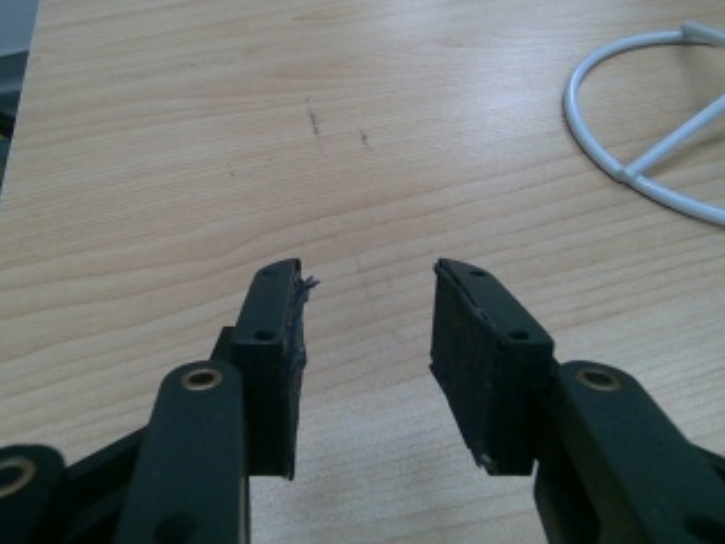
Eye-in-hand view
The point at (404, 511) sits one hundred forty millimetres from the camera.
Of the point at (214, 146) and the point at (399, 438), the one farther from the camera is the point at (214, 146).
A string stretched from the point at (286, 275) to the point at (214, 146) would measure one hundred fifty-one millimetres.
The range from the camera to the point at (82, 78) is two hundred sixty millimetres.
The straight-line distance between the point at (404, 511) and the point at (123, 189) is one hundred seventy-four millimetres.
The point at (123, 189) appears at a camera distance of two hundred twelve millimetres.
Between the point at (352, 105) and the point at (286, 275), the one that comes first in depth is the point at (286, 275).
From the point at (352, 105) to the point at (399, 438) it is one hundred sixty-three millimetres.
